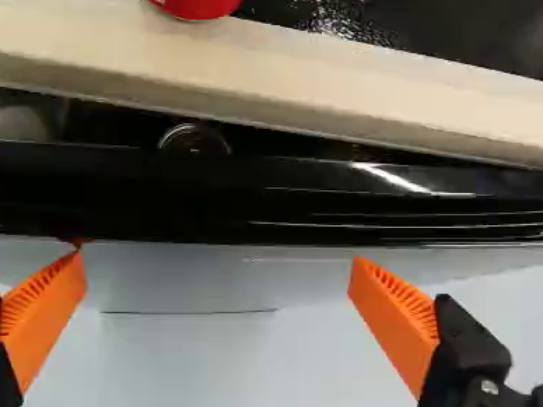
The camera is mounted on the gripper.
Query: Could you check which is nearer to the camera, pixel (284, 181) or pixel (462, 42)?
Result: Pixel (284, 181) is in front.
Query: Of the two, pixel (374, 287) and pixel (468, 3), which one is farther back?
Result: Looks like pixel (468, 3).
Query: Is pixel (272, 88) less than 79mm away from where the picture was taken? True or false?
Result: False
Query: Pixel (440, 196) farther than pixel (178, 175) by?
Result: Around 28mm, I think.
